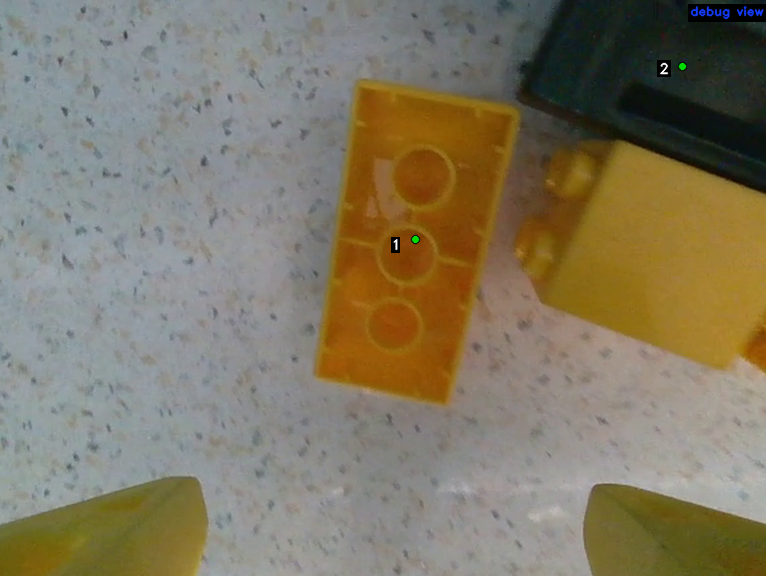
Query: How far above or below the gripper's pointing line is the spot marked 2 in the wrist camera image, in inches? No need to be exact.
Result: 3 in up
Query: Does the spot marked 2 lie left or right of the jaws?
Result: right
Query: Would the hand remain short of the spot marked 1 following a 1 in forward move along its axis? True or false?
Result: true
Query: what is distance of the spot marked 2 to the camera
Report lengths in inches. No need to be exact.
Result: 3 in
